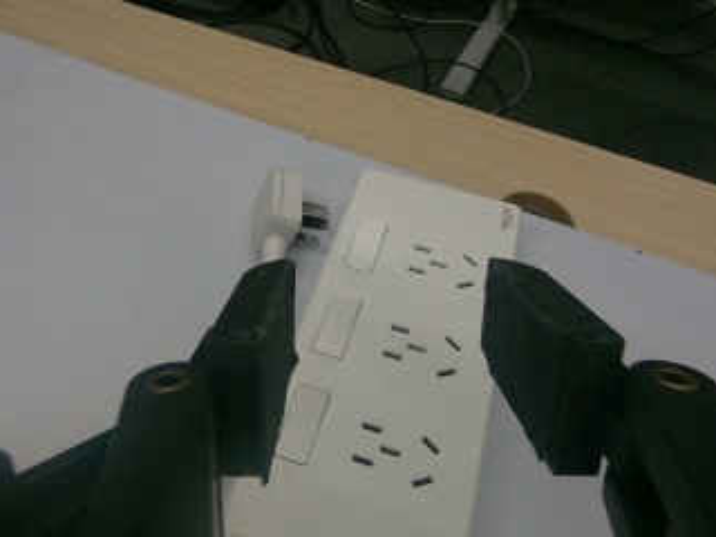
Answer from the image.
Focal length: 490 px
Depth reading at pixel 128,68?
37.0 centimetres or so.
If you stretched a string from pixel 318,262 straight to pixel 128,68, how long would it be?
My estimate is 24.5 centimetres.
How far does the camera sit from pixel 245,142?
It's about 30.5 centimetres away.
Guess how far pixel 81,70 is from the lens.
Estimated at 33.6 centimetres.
